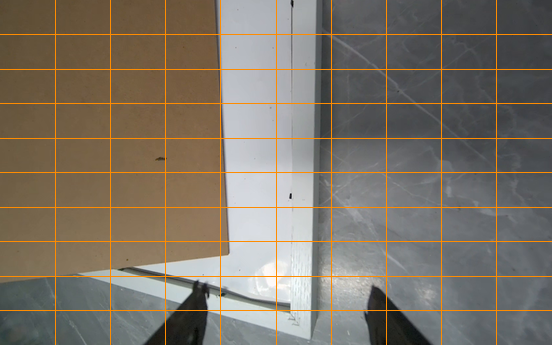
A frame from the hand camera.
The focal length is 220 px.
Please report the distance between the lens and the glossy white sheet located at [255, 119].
19.8 cm.
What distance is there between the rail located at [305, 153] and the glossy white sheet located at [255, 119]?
5.6 cm.
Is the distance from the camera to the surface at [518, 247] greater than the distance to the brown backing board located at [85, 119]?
Nope.
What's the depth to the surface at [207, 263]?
22.9 cm.
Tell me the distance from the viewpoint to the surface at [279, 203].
19.8 cm.
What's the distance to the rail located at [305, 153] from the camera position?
17.9 cm.
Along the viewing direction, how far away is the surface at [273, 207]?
20.0 cm.
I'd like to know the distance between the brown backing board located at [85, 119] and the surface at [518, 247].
33.9 cm.
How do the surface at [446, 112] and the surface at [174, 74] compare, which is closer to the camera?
The surface at [446, 112].
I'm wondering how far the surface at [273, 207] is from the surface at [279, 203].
0.7 cm.
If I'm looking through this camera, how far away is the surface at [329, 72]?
18.5 cm.
